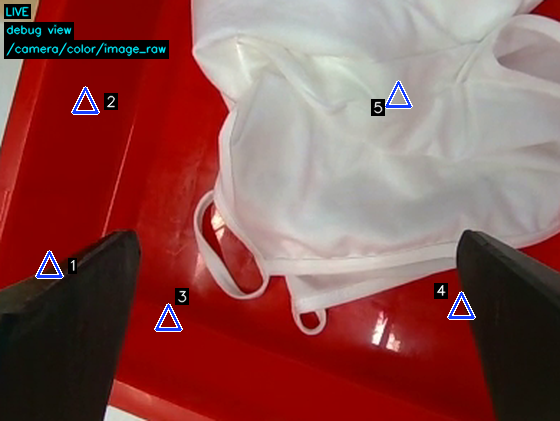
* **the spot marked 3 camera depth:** 311mm.
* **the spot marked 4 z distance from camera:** 281mm.
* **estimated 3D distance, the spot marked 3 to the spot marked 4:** 154mm.
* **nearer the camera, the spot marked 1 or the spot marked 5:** The spot marked 5.
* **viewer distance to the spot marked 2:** 276mm.
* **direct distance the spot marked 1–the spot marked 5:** 192mm.
